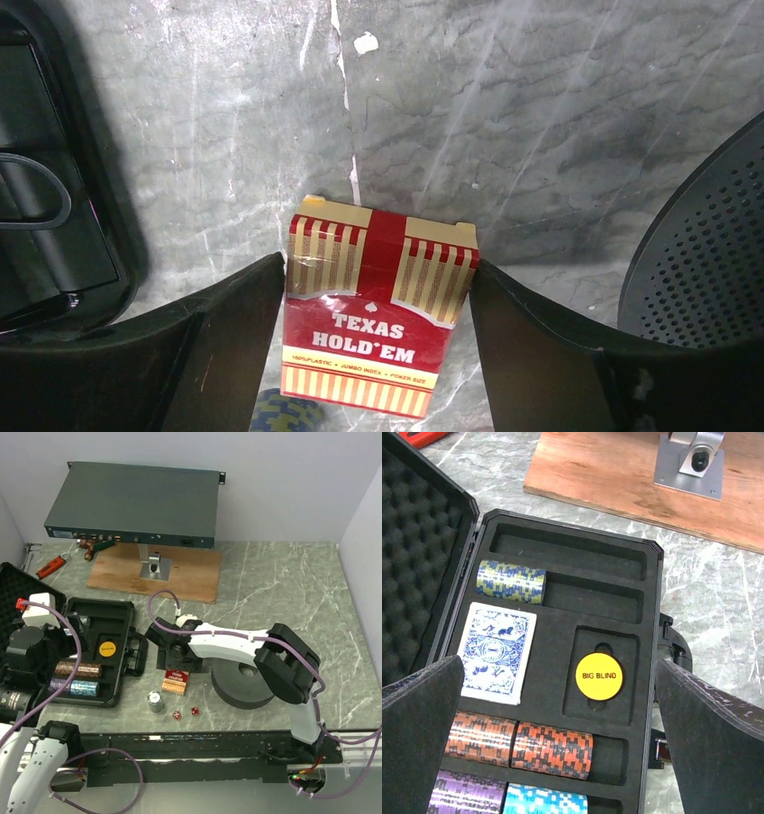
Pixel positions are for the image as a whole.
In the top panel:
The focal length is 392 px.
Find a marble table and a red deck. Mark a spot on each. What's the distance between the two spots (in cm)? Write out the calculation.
Marble table: pixel (505, 117), depth: about 12.8 cm
Red deck: pixel (374, 306), depth: about 14.3 cm
Offset in the image plane: about 7.9 cm
Depth offset = 14.3 - 12.8 = 1.5 cm
Total distance = sqrt(offset in the image plane^2 + depth offset^2) = sqrt(7.9^2 + 1.5^2) = 8.0 cm
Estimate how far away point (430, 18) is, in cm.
11.6
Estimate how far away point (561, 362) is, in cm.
6.7
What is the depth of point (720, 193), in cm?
13.0
